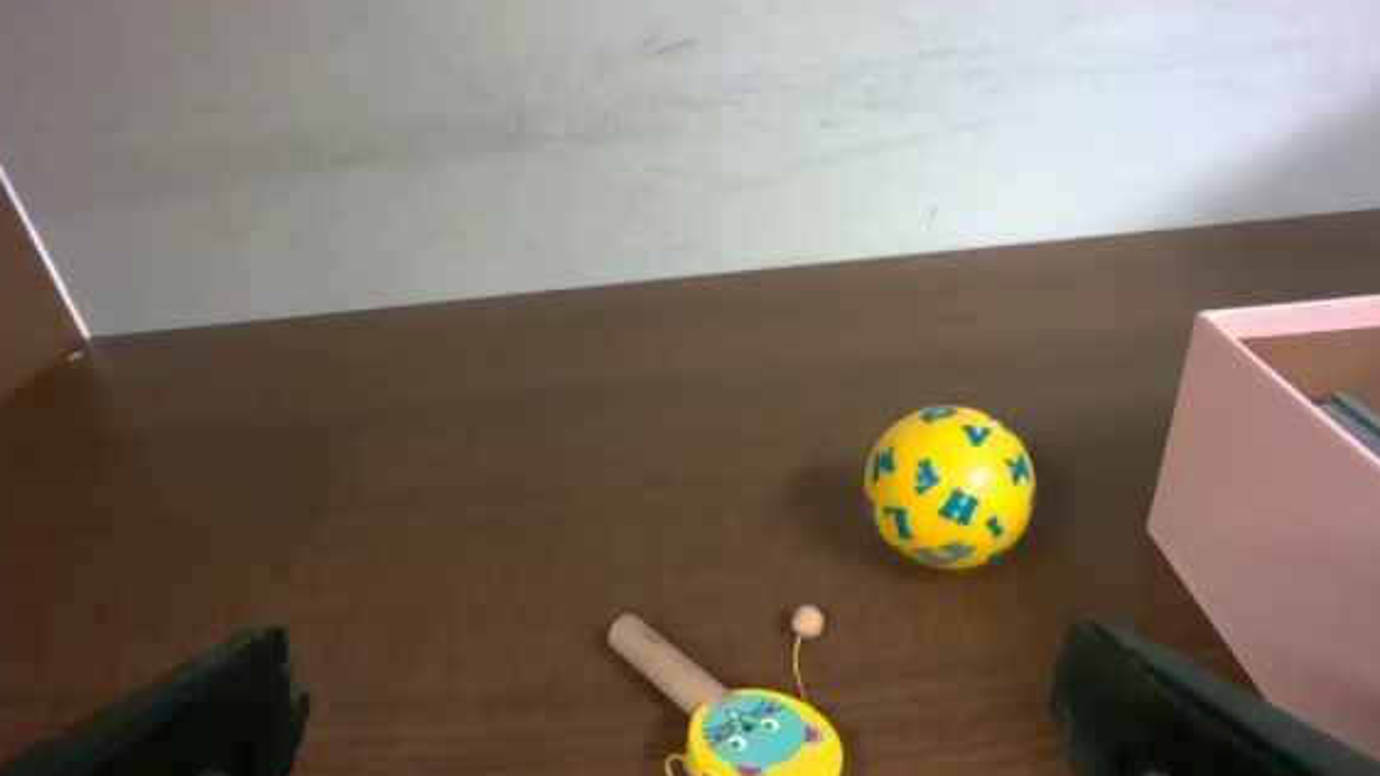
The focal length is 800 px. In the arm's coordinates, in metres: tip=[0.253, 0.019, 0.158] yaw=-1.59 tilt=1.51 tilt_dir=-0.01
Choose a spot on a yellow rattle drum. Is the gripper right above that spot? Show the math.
Yellow rattle drum: at (742, 735)
Where the gripper would land: below the image
Error right in the image ≈ 0.000 m
Error up in the image ≈ 0.102 m
Image right, in the arm's axes = (cos(yaw), sin(yaw)) = (cos(-1.59), sin(-1.59)) = (-0.019, -1.000)
Image up, in the arm's axes = (-sin(yaw), cos(yaw)) = (1.000, -0.019)
Move = error right × image right + error up × image up = 0.000 × (-0.019, -1.000) + 0.102 × (1.000, -0.019) = (0.102, -0.002) m
Goal = tip + move = (0.253, 0.019) + (0.102, -0.002) = (0.355, 0.017) m
Length of the move = √(0.102² + (-0.002)²) = 0.102 m
Lined up (within 0.02 m)? 0.102 ≥ 0.02, so no
